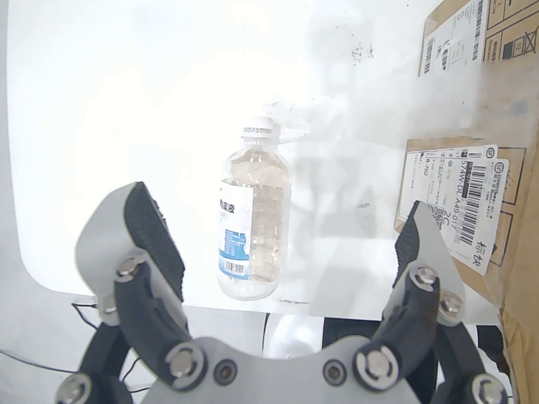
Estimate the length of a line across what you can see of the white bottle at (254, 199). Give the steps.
Physical size: about 18.2 cm
Edge pixels: (252, 300), (257, 116)
Size in pixels = sqrt((257 - 252)^2 + (300 - 116)^2) = 184 px
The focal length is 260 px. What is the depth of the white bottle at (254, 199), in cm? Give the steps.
Distance from the camera = focal length * physical size / size in pixels = 260 * 18.2 / 184 = 25.7 cm
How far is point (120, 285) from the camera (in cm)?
7.4
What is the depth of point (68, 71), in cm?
28.0
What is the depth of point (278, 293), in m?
0.320
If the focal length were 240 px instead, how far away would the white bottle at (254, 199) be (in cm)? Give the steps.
Distance from the camera = focal length * physical size / size in pixels = 240 * 18.2 / 184 = 23.7 cm
